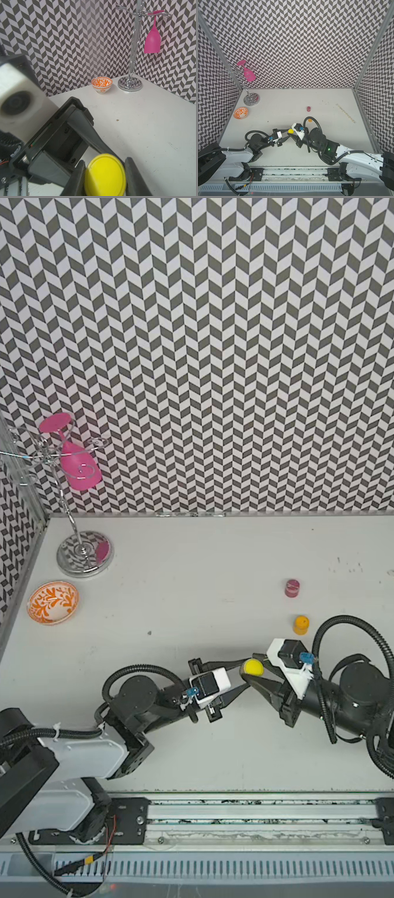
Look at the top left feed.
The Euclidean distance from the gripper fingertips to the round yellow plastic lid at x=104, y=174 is 0.5 inches.
